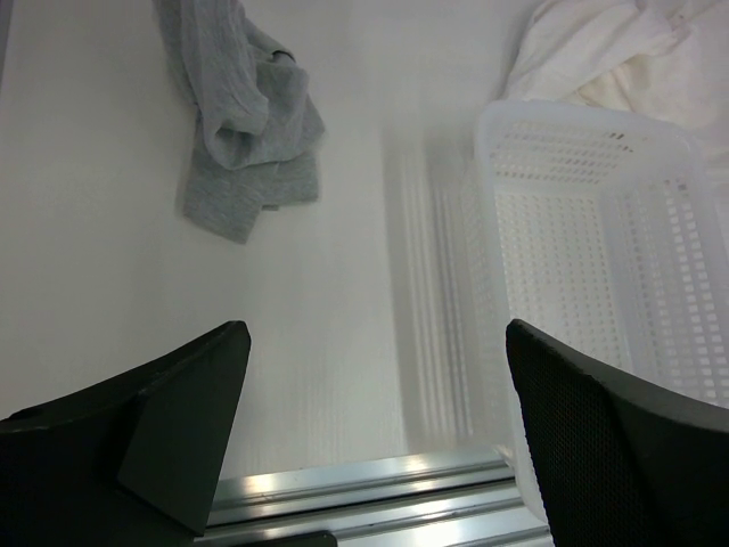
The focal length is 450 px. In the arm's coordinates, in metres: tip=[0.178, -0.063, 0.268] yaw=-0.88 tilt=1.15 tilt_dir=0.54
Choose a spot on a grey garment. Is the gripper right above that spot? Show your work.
Grey garment: pixel (259, 130)
Where the gripper would land: (285, 367)
Offset right in the image ~ -0.039 m
Offset up in the image ~ 0.167 m
Image right, in the arm's axes = (cos(yaw), sin(yaw)) = (cos(-0.88), sin(-0.88)) = (0.637, -0.771)
Image up, in the arm's axes = (-sin(yaw), cos(yaw)) = (0.771, 0.637)
Move = offset right * image right + offset up * image up = -0.039 * (0.637, -0.771) + 0.167 * (0.771, 0.637) = (0.104, 0.136) m
Target = tip + move = (0.178, -0.063) + (0.104, 0.136) = (0.282, 0.073) m
Length of the move = sqrt(0.104**2 + 0.136**2) = 0.171 m
Lined up (within 0.02 m)? 0.171 >= 0.02, so no
